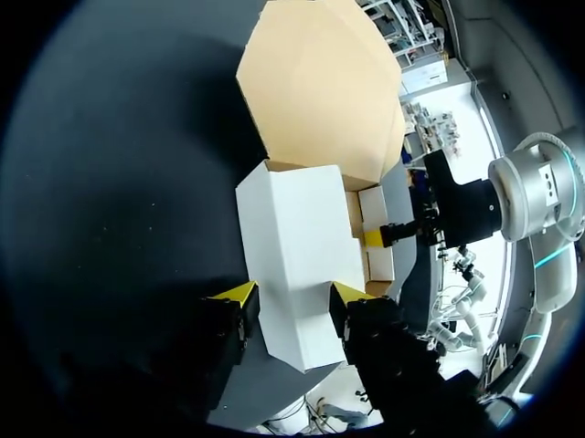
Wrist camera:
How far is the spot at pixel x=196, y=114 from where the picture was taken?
Somewhere near 11.7 centimeters.
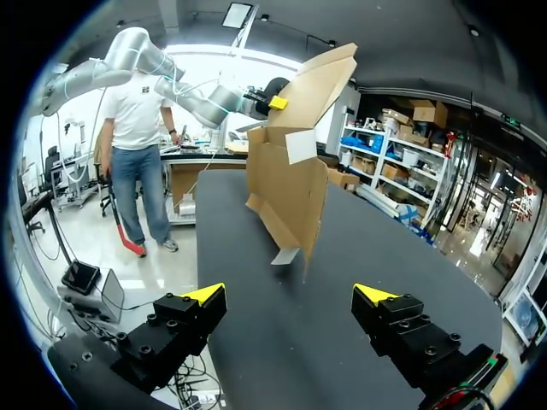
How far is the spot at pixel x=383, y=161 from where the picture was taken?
Somewhere near 267.0 centimeters.
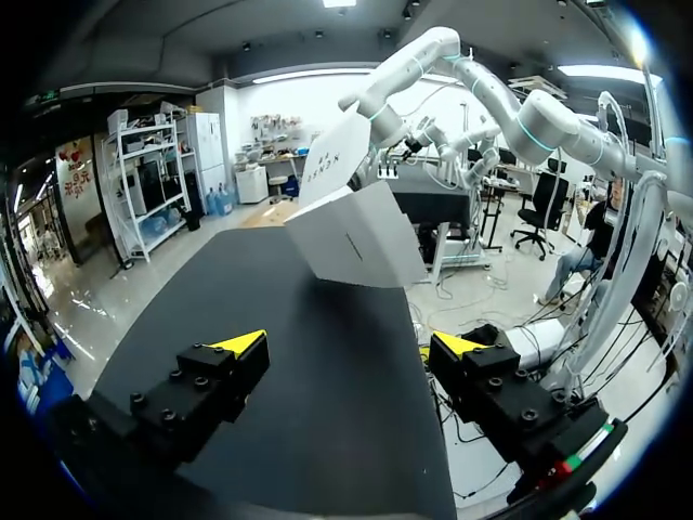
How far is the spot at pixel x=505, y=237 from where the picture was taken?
Somewhere near 248.7 centimeters.
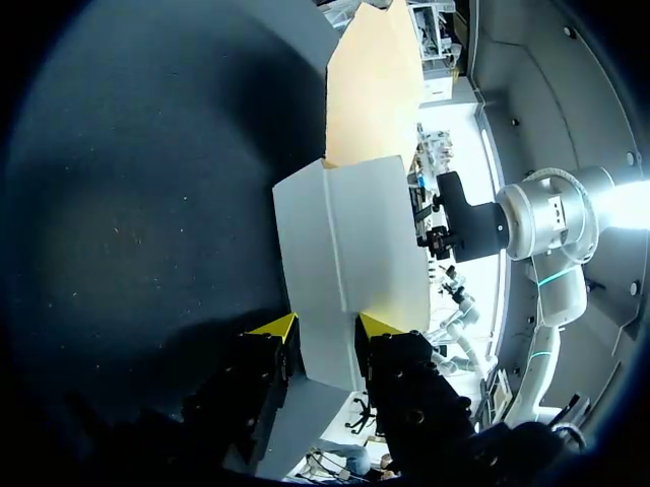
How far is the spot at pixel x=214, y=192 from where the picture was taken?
Somewhere near 9.1 centimeters.
